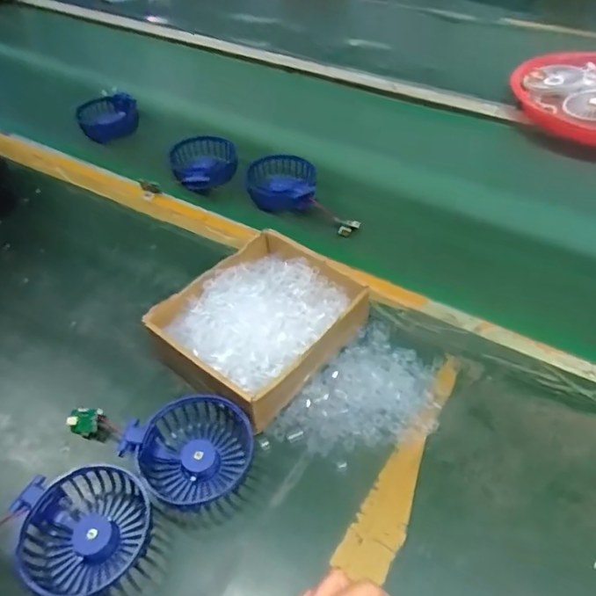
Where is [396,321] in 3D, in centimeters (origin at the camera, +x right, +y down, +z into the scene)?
(9.7, 2.3, 52.1)

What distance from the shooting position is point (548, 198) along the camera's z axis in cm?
82.1

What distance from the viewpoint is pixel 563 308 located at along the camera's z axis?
83.9 cm

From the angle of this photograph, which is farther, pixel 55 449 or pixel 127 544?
pixel 55 449

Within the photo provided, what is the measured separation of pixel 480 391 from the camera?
0.463m

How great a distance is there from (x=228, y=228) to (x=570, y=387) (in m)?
0.397

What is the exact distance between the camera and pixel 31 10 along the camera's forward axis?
3.739 feet

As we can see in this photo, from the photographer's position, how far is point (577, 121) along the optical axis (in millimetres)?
766

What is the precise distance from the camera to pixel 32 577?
1.194 feet

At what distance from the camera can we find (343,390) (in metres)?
0.461

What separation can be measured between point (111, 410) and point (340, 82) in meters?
0.632

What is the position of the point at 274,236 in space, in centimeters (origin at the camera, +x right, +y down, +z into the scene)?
(-2.4, -6.3, 54.0)

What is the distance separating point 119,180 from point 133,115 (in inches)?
7.03

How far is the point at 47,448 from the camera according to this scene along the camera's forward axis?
45.1 centimetres

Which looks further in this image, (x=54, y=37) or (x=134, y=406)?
(x=54, y=37)

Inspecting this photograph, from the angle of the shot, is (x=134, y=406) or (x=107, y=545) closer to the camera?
(x=107, y=545)

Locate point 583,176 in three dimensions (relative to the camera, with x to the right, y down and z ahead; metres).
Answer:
(0.426, -0.182, 0.787)

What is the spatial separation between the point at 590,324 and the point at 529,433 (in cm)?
47.7

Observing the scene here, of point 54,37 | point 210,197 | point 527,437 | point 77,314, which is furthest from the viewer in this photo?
point 54,37

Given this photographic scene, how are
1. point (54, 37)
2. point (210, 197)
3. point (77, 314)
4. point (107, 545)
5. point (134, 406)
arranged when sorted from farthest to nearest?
point (54, 37)
point (210, 197)
point (77, 314)
point (134, 406)
point (107, 545)

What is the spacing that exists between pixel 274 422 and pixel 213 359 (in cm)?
7.6

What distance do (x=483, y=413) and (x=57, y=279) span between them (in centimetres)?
45.1

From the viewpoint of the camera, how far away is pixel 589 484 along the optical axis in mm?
402
